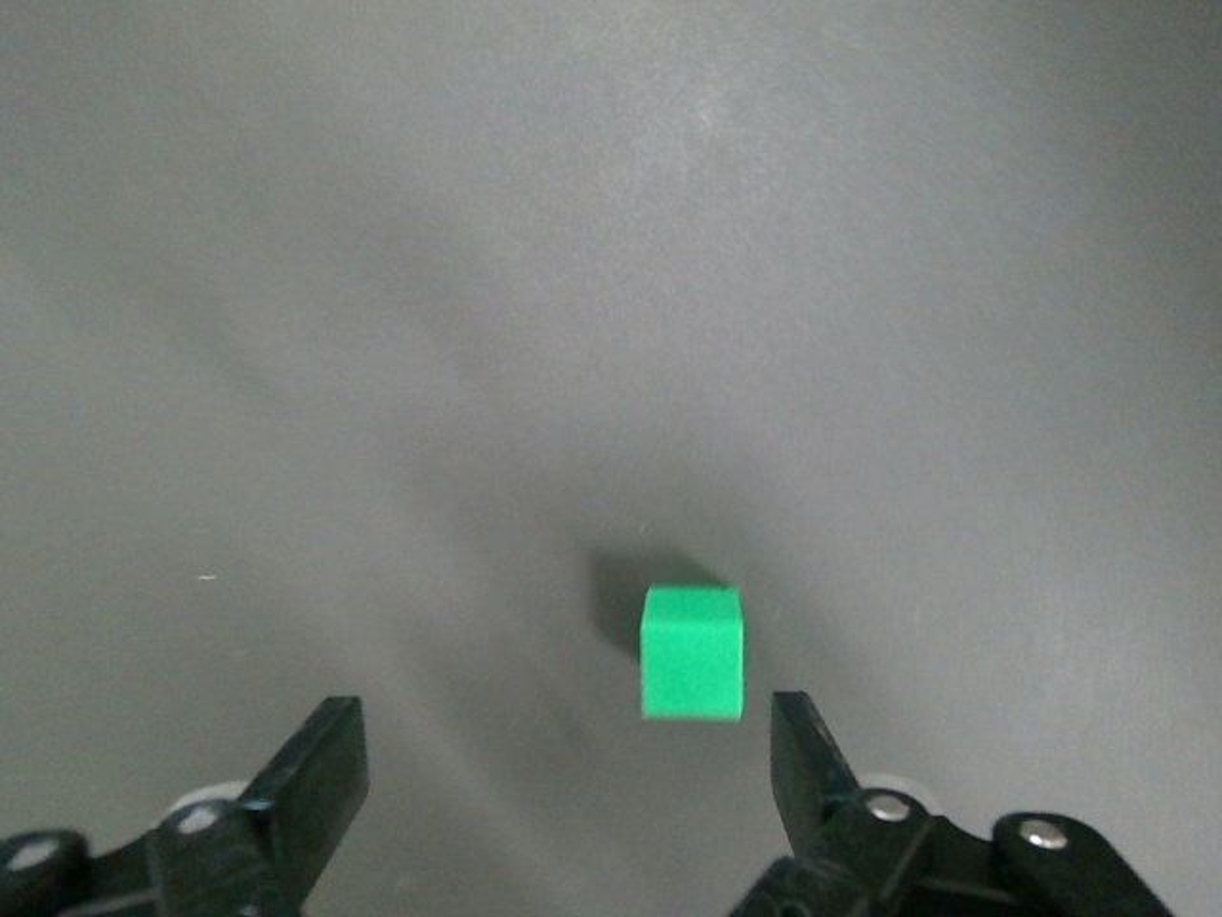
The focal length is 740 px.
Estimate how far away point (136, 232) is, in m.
0.267
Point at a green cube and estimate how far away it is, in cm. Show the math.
Location: (694, 621)
Edges: (692, 587), (692, 717)
Apparent size = 717 - 587 = 130 px
Actual size ~ 4.6 cm
Depth = focal length * actual size / apparent size = 740 * 4.6 / 130 = 26.2 cm
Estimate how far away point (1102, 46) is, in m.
0.227
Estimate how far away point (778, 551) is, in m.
0.272
